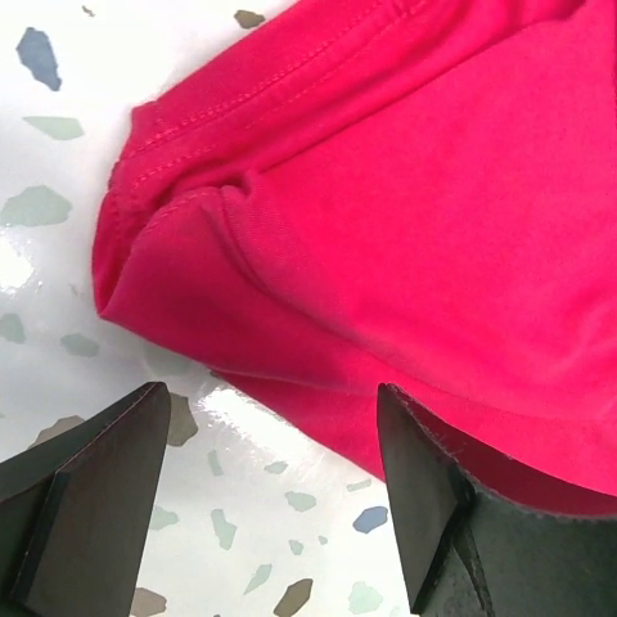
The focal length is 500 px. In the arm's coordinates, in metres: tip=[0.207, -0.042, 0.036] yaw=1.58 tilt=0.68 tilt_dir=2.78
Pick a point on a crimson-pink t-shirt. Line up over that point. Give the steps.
Crimson-pink t-shirt: pixel (435, 198)
Where the gripper would land: (258, 376)
Gap right in the image ≈ 0.066 m
Gap up in the image ≈ 0.057 m
Image right, in the arm's axes = (cos(yaw), sin(yaw)) = (cos(1.58), sin(1.58)) = (-0.009, 1.000)
Image up, in the arm's axes = (-sin(yaw), cos(yaw)) = (-1.000, -0.009)
Move = gap right × image right + gap up × image up = 0.066 × (-0.009, 1.000) + 0.057 × (-1.000, -0.009) = (-0.058, 0.065) m
Goal = tip + move = (0.207, -0.042) + (-0.058, 0.065) = (0.149, 0.023) m
Length of the move = √((-0.058)² + 0.065²) = 0.087 m
Lined up to begin with (within 0.02 m)? 0.087 ≥ 0.02, so no
